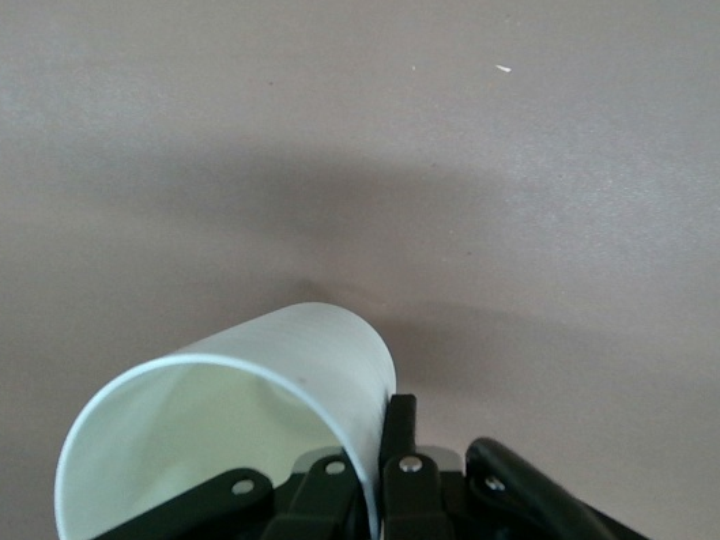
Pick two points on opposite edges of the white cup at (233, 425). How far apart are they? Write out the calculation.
Physical size ≈ 7.3 cm
Edge pixels: (71, 429), (381, 422)
Size in pixels = √((381 − 71)² + (429 − 422)²) = 310 px
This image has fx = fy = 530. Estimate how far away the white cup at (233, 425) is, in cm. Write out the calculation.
Depth = focal length × physical size ÷ size in pixels = 530 × 7.3 ÷ 310 = 12.5 cm
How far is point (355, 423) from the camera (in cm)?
12.6
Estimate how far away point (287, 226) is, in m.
0.24
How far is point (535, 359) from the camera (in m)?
0.24
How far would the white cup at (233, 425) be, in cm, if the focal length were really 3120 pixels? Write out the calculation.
Depth = focal length × physical size ÷ size in pixels = 3120 × 7.3 ÷ 310 = 73.5 cm
